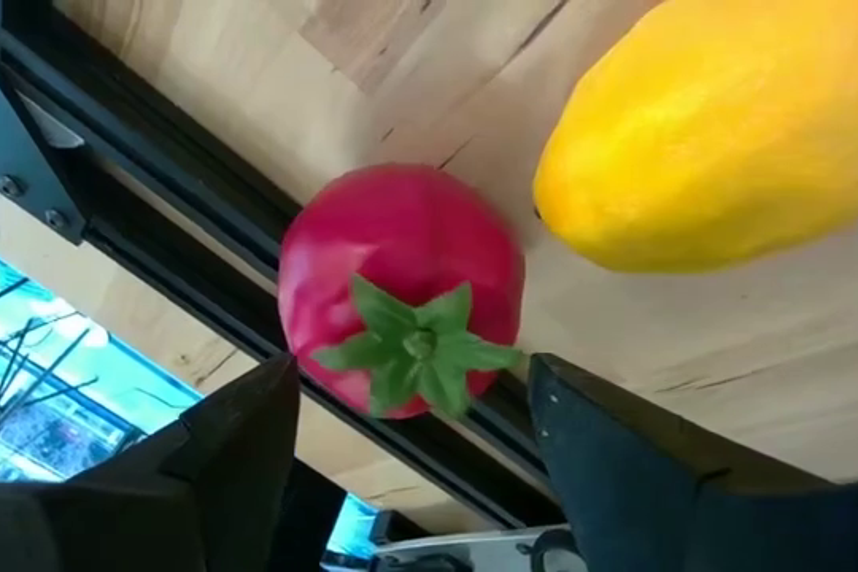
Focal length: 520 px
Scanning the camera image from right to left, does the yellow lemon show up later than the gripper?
no
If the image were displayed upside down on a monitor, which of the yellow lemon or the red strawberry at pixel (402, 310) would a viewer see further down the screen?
the yellow lemon
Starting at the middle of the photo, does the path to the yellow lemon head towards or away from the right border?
towards
